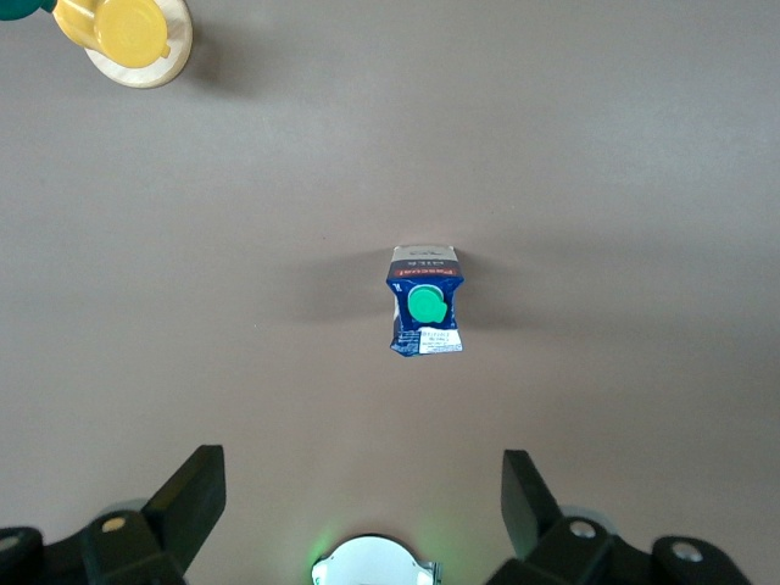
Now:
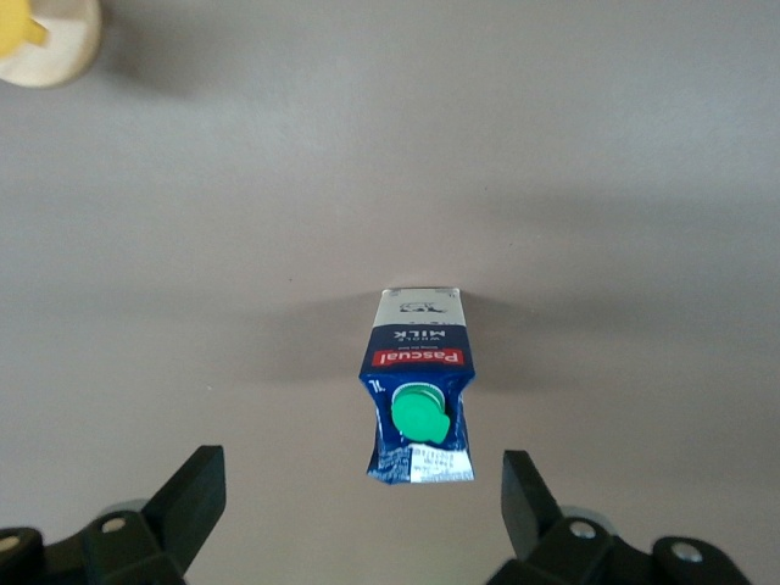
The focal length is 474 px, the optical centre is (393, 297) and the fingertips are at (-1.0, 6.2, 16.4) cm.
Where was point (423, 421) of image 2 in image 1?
[429, 308]
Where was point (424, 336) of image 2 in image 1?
[429, 264]
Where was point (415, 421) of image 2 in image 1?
[423, 309]
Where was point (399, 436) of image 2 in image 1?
[412, 322]
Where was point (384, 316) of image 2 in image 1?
[399, 257]
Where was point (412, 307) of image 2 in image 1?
[419, 252]
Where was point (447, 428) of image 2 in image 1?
[445, 312]
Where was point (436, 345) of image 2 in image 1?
[438, 267]
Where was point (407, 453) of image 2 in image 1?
[417, 335]
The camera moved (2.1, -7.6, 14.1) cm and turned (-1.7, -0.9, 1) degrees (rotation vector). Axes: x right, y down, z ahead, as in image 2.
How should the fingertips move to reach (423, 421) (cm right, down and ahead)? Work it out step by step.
In image 1: (429, 308)
Lens distortion: small
Without the rotation = (429, 308) rotated by (1.7, 0.9, -1) degrees = (437, 293)
Shift in y = 293 - 421 = -128 px
Pixels from centre = 293 - 297 = -4 px
Depth = (focal length * move down - pixels from centre * move ahead) / shift = (474 * (-7.6) - (-4) * 14.1) / (-128) = (-3602.4 - (-56.4)) / (-128) = -3546 / (-128) = 27.7 cm
Right of the camera = (x - centre x) * depth / focal length = (423 - 393) * 27.7 / 474 = 1.8 cm
Down from the camera = (y - centre y) * depth / focal length = (421 - 297) * 27.7 / 474 = 7.2 cm
From the fingertips = (right, down, depth) - fingertips = (1.8, 7.2, 27.7) - (-1.0, 6.2, 16.4) = (2.8, 1.0, 11.3) cm
If I closed now, would that point be between the fingertips? no
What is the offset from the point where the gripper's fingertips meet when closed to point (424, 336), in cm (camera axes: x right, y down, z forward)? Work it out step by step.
In image 1: (429, 264)
Lens distortion: small
Without the rotation = (429, 264) rotated by (1.7, 0.9, -1) degrees = (436, 249)
Shift in y = 249 - 336 = -87 px
Pixels from centre = 249 - 297 = -48 px
Depth = (focal length * move down - pixels from centre * move ahead) / shift = (474 * (-7.6) - (-48) * 14.1) / (-87) = (-3602.4 - (-676.8)) / (-87) = -2925.6 / (-87) = 33.6 cm
Right of the camera = (x - centre x) * depth / focal length = (424 - 393) * 33.6 / 474 = 2.2 cm
Down from the camera = (y - centre y) * depth / focal length = (336 - 297) * 33.6 / 474 = 2.8 cm
From the fingertips = (right, down, depth) - fingertips = (2.2, 2.8, 33.6) - (-1.0, 6.2, 16.4) = (3.2, -3.4, 17.2) cm
If I closed now, would that point be between the fingertips? no
